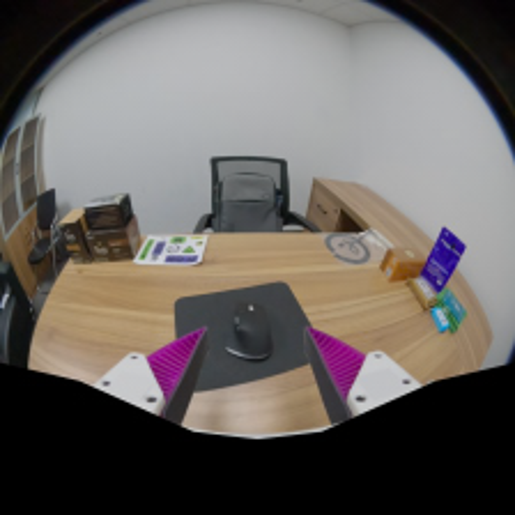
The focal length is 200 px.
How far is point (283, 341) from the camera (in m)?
0.344
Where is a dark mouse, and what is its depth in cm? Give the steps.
Location: (254, 332)
Edges: (235, 327), (269, 335)
Span in pixels = √((269 − 235)² + (335 − 327)²) = 35 px
True span ≈ 5.9 cm
Distance = focal length × true span ÷ span in pixels = 200 × 5.9 ÷ 35 = 33.7 cm
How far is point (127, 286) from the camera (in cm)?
40.7
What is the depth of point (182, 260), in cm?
49.9
